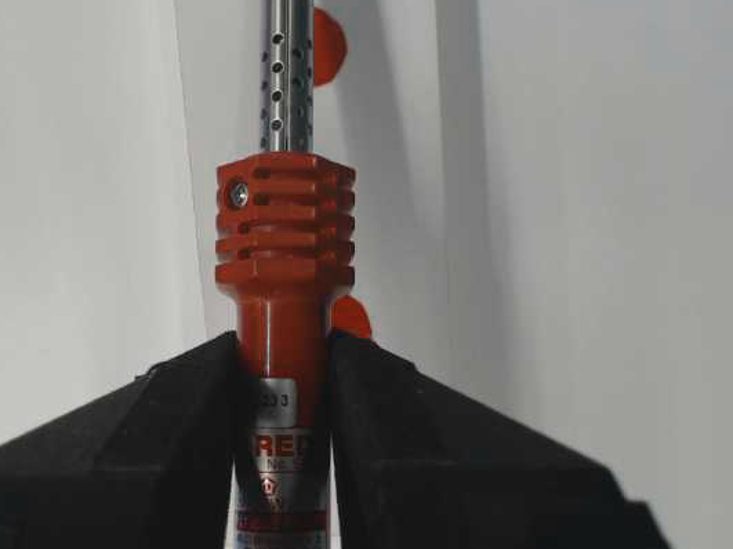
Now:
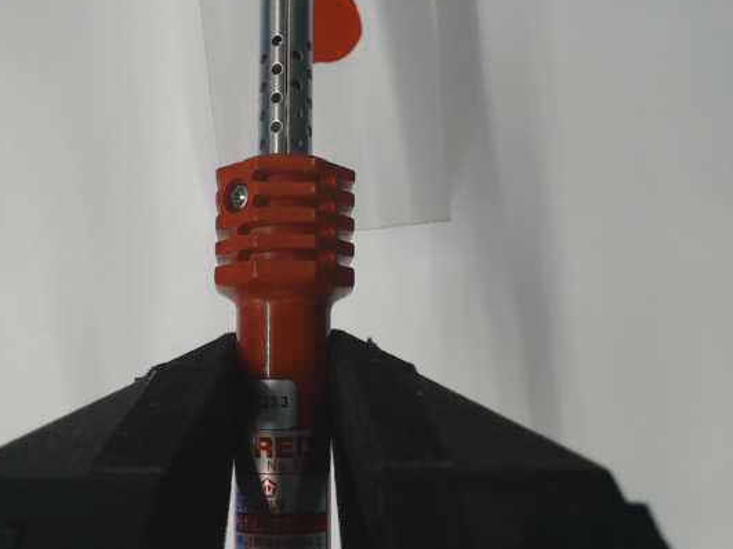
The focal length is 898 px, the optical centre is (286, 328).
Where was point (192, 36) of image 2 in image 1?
[195, 318]
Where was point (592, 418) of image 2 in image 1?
out of view
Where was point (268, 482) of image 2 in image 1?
moved
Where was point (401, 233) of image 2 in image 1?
hidden
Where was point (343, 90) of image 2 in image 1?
hidden
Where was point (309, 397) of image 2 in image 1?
moved
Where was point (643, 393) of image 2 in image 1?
out of view
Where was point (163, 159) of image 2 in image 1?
hidden
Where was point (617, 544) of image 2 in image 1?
on the gripper
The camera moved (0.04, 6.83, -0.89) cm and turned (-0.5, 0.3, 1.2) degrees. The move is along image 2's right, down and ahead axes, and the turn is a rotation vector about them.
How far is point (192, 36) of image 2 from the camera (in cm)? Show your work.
In image 1: (195, 318)
Lens distortion: small
With the camera's turn undone = (195, 318) rotated by (0.5, -0.3, -1.2) degrees = (190, 312)
Disparity in y = 312 - 36 = 276 px
Pixels from centre = 312 - 328 = -16 px
Depth = (focal length × move down - pixels from centre × move ahead) / disparity = (898 × 6.83 - (-16) × (-0.89)) / 276 = (6133.34 - 14.24) / 276 = 6119.1 / 276 = 22.2 cm
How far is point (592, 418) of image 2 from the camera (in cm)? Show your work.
In image 1: out of view, so can't triangulate
Estimated depth ≈ 23.9 cm
